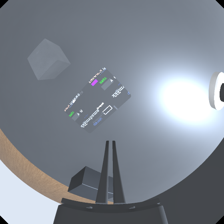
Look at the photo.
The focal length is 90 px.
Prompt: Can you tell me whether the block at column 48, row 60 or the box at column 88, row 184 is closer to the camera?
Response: block

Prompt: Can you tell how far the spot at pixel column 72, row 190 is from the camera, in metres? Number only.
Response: 0.147

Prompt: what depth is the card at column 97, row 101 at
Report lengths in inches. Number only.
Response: 5.0

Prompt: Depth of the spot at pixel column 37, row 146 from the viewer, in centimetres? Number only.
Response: 15.7

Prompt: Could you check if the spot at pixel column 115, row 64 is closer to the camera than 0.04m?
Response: nope

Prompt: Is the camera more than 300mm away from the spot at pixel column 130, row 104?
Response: nope

